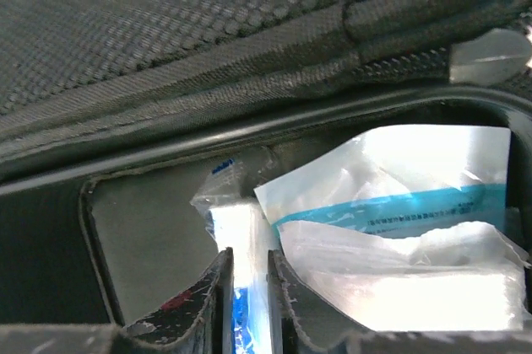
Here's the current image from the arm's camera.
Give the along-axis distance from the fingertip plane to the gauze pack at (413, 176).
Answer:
roughly 14 mm
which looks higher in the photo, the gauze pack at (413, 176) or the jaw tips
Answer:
the gauze pack at (413, 176)
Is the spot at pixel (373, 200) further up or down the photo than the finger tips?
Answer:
up
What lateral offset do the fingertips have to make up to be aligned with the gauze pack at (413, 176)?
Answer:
right by 60 mm
